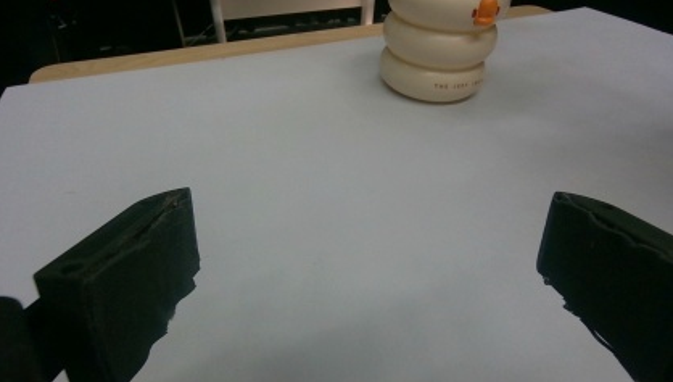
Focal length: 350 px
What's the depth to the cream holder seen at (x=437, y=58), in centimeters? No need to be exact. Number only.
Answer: 29
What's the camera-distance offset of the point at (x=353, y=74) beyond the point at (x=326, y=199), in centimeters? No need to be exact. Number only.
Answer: 13
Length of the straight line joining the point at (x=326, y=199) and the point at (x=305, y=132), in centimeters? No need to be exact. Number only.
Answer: 8
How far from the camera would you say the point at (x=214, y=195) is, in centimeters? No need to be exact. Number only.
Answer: 23
